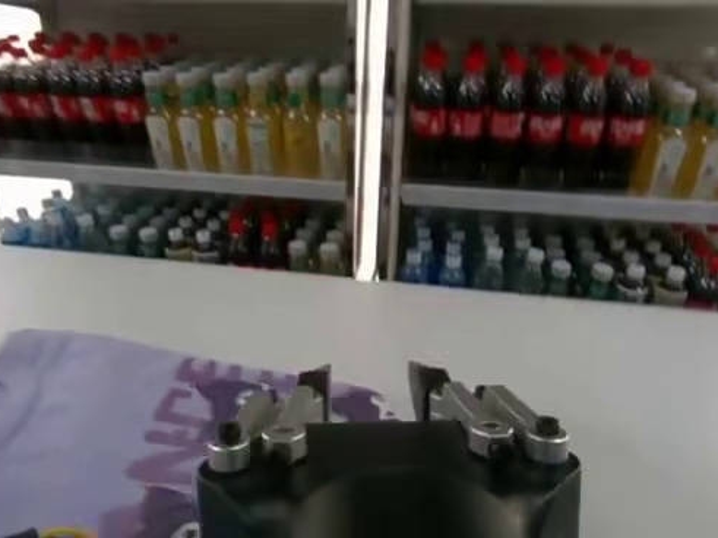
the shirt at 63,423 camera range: 0.28 m
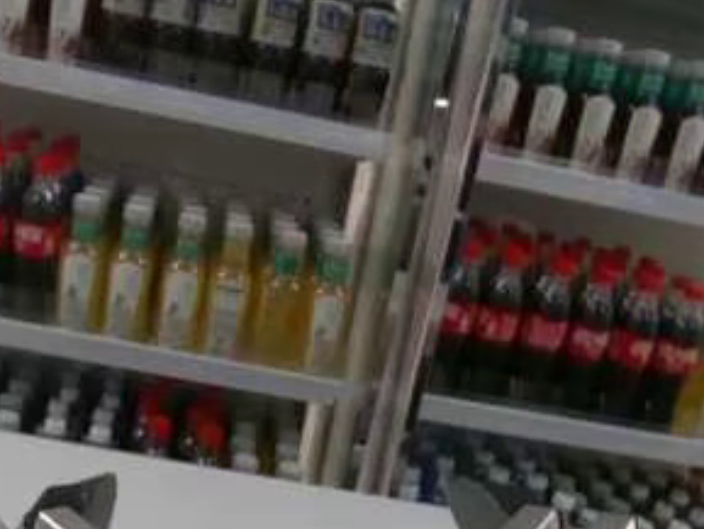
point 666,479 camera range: 1.53 m
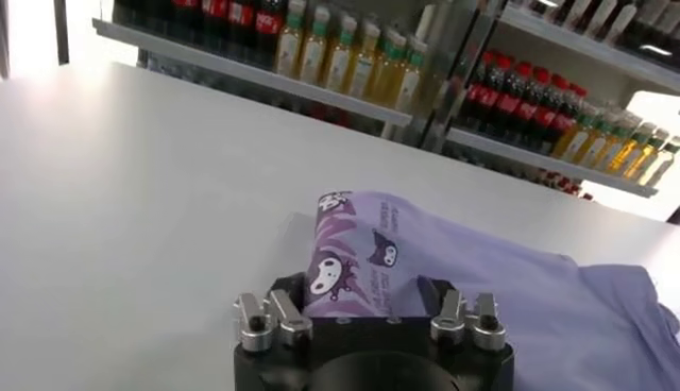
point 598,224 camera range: 0.54 m
